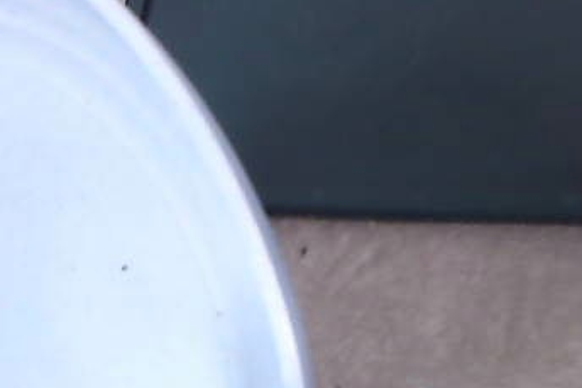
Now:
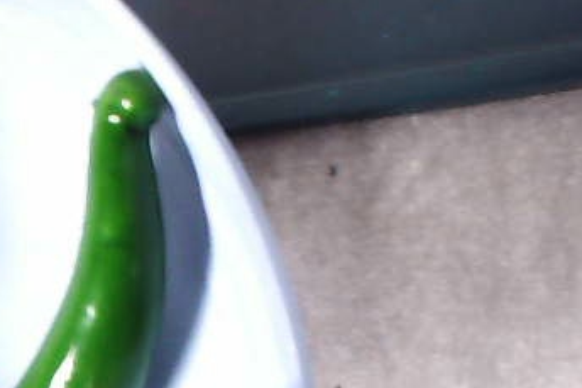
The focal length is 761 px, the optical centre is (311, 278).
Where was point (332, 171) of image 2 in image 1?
[303, 251]
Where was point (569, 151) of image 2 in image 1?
[473, 261]
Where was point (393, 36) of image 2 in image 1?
[365, 166]
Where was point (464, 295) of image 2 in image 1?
[387, 349]
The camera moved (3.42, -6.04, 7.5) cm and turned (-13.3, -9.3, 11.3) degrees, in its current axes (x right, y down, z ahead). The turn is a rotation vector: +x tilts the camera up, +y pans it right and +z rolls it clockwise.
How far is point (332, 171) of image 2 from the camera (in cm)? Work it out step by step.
Same point in image 1: (303, 251)
Lens distortion: small
Without the rotation = (303, 251) rotated by (13.3, 9.3, -11.3) degrees = (406, 58)
Parallax in y = 58 − 171 = -113 px
Pixels from centre = 58 − 278 = -220 px
Depth = (focal length × move down − pixels from centre × move ahead) / parallax = (761 × (-6.04) − (-220) × 7.5) / (-113) = (-4596.44 − (-1650)) / (-113) = -2946.44 / (-113) = 26.1 cm
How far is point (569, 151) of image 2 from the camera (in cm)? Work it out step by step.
Same point in image 1: (473, 261)
Lens distortion: small
Without the rotation = (473, 261) rotated by (13.3, 9.3, -11.3) degrees = (591, 27)
Parallax in y = 27 − 151 = -124 px
Pixels from centre = 27 − 278 = -251 px
Depth = (focal length × move down − pixels from centre × move ahead) / parallax = (761 × (-6.04) − (-251) × 7.5) / (-124) = (-4596.44 − (-1882.5)) / (-124) = -2713.94 / (-124) = 21.9 cm
